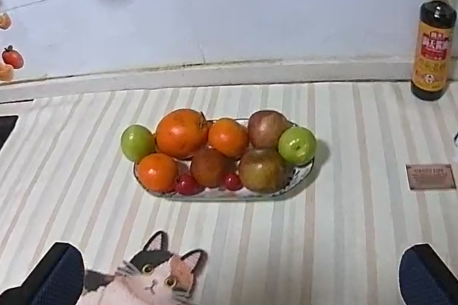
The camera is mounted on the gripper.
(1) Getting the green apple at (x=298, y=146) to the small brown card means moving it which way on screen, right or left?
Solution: right
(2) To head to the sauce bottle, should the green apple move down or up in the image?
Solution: up
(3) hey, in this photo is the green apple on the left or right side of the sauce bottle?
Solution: left
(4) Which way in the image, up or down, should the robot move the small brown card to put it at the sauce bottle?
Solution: up
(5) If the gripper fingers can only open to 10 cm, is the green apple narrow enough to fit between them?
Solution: Yes
